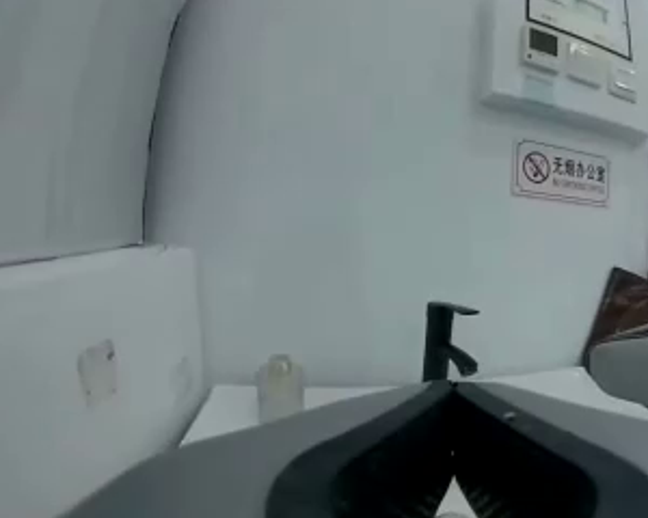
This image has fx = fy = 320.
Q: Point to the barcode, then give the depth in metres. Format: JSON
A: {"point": null, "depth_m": null}
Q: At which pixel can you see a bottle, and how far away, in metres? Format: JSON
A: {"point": [277, 378], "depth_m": 0.456}
